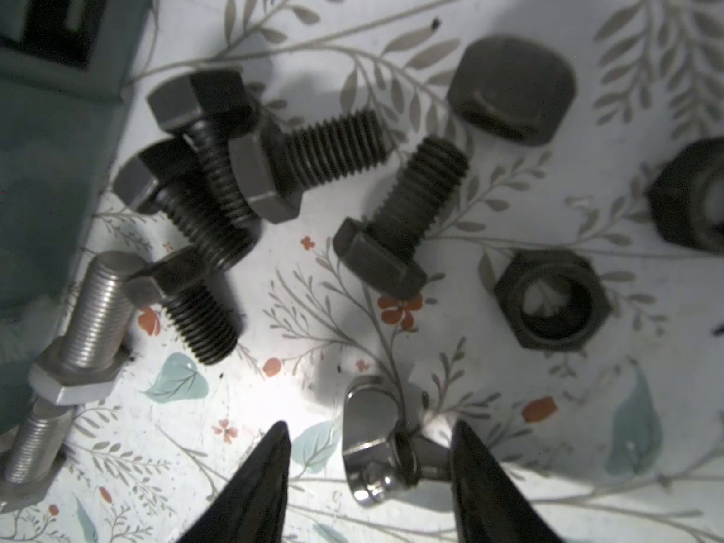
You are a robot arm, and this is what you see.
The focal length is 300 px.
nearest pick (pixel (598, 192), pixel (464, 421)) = Pixel (598, 192)
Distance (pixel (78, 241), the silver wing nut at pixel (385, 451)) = 125mm
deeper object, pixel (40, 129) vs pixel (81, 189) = Pixel (81, 189)
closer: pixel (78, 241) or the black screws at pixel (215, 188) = The black screws at pixel (215, 188)
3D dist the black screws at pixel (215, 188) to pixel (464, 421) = 94mm
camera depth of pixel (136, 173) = 77mm
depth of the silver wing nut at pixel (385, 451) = 87mm
